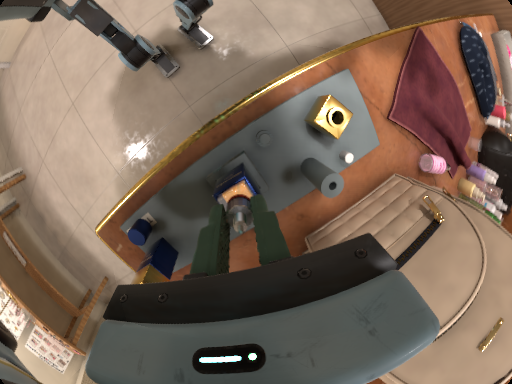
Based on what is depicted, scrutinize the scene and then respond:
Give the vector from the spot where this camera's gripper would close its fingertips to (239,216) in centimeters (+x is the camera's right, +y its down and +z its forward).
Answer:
(0.1, 0.2, -1.8)

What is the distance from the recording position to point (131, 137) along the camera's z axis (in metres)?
0.882

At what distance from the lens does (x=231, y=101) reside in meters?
0.881

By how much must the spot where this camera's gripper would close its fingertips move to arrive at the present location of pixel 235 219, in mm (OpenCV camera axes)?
(-1, 4, -19)

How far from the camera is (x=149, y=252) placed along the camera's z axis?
0.218m

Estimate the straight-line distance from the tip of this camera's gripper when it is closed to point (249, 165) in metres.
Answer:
0.062

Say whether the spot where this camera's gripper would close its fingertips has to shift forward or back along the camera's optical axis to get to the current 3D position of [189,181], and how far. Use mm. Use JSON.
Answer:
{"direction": "forward", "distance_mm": 59}

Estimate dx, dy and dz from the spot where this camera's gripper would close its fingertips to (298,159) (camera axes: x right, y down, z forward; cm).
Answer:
(6.2, -5.2, 6.2)

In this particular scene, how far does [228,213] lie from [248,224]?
1.8cm

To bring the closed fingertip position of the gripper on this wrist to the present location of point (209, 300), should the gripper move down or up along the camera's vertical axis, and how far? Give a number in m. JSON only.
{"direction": "down", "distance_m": 0.020}

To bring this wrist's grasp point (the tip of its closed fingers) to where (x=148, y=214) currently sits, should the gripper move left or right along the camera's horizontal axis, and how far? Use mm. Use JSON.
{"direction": "left", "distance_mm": 127}

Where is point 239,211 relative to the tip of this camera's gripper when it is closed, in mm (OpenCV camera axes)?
(1, -1, -13)

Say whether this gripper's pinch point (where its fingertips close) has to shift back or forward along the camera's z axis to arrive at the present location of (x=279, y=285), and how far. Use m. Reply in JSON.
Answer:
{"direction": "back", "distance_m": 0.098}

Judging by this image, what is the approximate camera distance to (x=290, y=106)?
18.9 centimetres

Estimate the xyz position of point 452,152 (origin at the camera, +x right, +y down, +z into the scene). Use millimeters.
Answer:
(413, -83, 242)

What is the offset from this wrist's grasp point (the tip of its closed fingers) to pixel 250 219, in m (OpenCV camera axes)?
(0.009, 0.006, -0.009)

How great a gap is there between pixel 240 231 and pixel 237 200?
29 mm

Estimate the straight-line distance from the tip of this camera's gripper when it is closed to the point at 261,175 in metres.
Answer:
0.073

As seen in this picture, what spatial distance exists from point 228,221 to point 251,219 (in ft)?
0.057

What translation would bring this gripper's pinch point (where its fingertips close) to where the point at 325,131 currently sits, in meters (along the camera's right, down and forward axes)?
(0.083, -0.076, 0.027)
